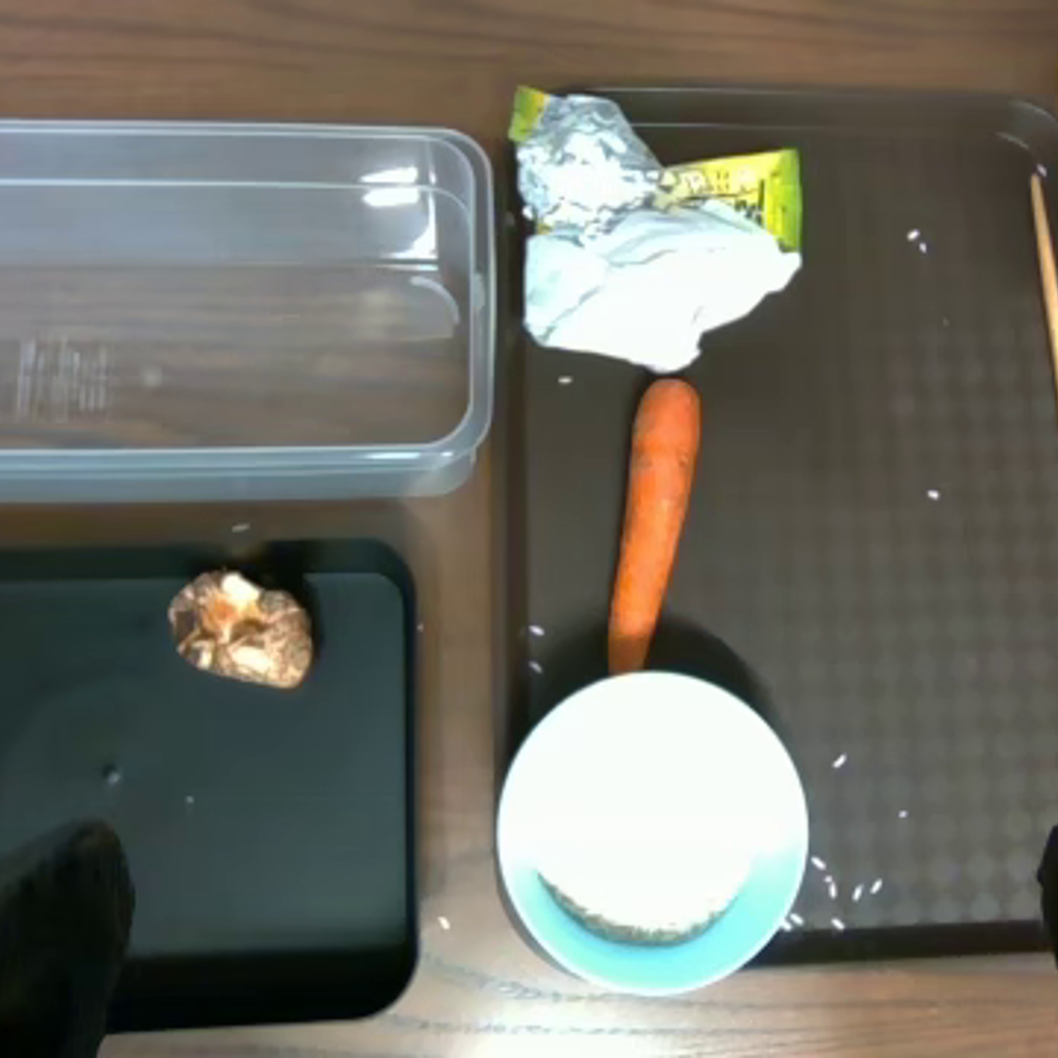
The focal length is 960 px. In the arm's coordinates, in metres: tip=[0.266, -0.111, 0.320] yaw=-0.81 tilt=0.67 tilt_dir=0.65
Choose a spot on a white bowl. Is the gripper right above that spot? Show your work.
White bowl: at (653, 724)
Spot straight below the gripper: (525, 769)
Error right in the picture ≈ 0.052 m
Error up in the picture ≈ 0.018 m
Picture right, in the arm's axes = (cos(yaw), sin(yaw)) = (cos(-0.81), sin(-0.81)) = (0.689, -0.724)
Picture up, in the arm's axes = (-sin(yaw), cos(yaw)) = (0.724, 0.689)
Move = error right × picture right + error up × picture up = 0.052 × (0.689, -0.724) + 0.018 × (0.724, 0.689) = (0.049, -0.025) m
Goal = tip + move = (0.266, -0.111) + (0.049, -0.025) = (0.315, -0.136) m
Length of the move = √(0.049² + (-0.025)²) = 0.055 m
Lined up (within 0.02 m)? 0.055 ≥ 0.02, so no
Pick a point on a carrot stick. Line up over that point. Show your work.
Carrot stick: at (665, 436)
Spot straight below the gripper: (525, 769)
Error right in the picture ≈ 0.059 m
Error up in the picture ≈ 0.141 m
Picture right, in the arm's axes = (cos(yaw), sin(yaw)) = (cos(-0.81), sin(-0.81)) = (0.689, -0.724)
Picture up, in the arm's axes = (-sin(yaw), cos(yaw)) = (0.724, 0.689)
Move = error right × picture right + error up × picture up = 0.059 × (0.689, -0.724) + 0.141 × (0.724, 0.689) = (0.143, 0.054) m
Goal = tip + move = (0.266, -0.111) + (0.143, 0.054) = (0.409, -0.057) m
Length of the move = √(0.143² + 0.054²) = 0.153 m
Already lined up (within 0.02 m)? 0.153 ≥ 0.02, so no
